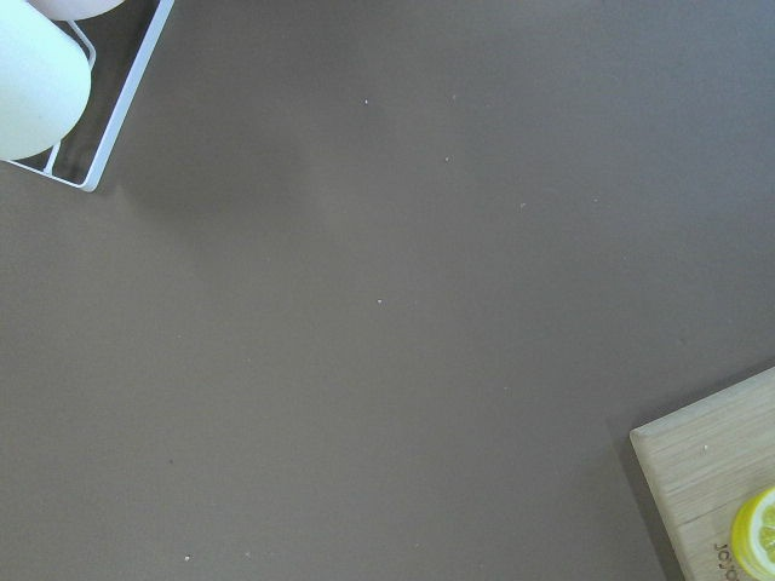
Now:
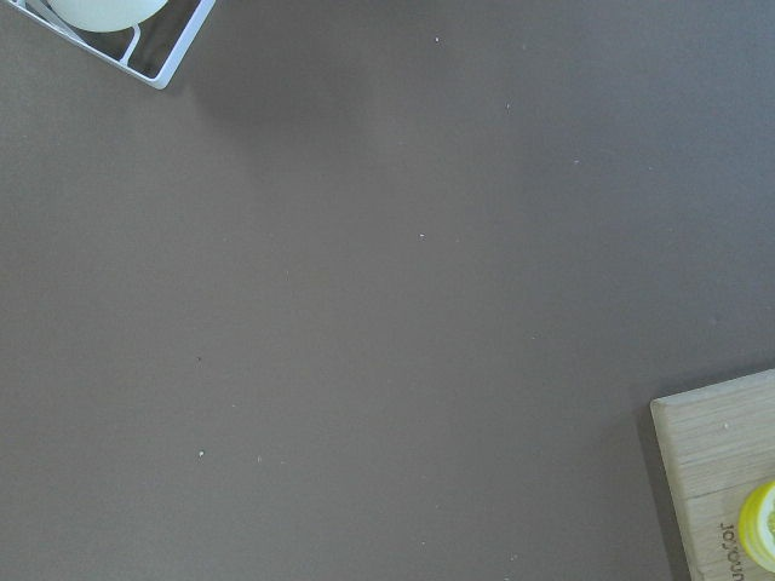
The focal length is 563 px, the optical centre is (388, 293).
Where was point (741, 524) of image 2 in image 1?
[734, 542]
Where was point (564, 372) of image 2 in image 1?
[541, 416]
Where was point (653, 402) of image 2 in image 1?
[632, 433]
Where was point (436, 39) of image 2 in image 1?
[365, 101]
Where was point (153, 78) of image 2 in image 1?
[80, 182]
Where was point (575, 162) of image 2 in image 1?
[521, 206]
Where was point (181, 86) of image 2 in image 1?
[111, 185]
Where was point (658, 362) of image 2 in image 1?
[631, 392]
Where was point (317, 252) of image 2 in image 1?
[276, 334]
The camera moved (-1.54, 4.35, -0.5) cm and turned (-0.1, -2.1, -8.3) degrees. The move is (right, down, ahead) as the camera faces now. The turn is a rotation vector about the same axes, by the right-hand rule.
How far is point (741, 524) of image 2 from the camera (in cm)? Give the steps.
In image 1: (734, 542)
Lens distortion: small
Corrected for the turn = (734, 542) rotated by (0.1, 2.1, 8.3) degrees = (722, 596)
Shift in y = 596 - 524 = 72 px
Pixels from centre = 596 - 293 = 303 px
Depth = (focal length · move down - pixels from centre · move ahead) / shift = (563 · 4.35 - 303 · (-0.5)) / 72 = (2449.05 - (-151.5)) / 72 = 2600.55 / 72 = 36.1 cm
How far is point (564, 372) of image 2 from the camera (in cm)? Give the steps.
In image 1: (541, 416)
Lens distortion: small
Corrected for the turn = (541, 416) rotated by (0.1, 2.1, 8.3) degrees = (544, 439)
Shift in y = 439 - 372 = 67 px
Pixels from centre = 439 - 293 = 146 px
Depth = (focal length · move down - pixels from centre · move ahead) / shift = (563 · 4.35 - 146 · (-0.5)) / 67 = (2449.05 - (-73)) / 67 = 2522.05 / 67 = 37.6 cm
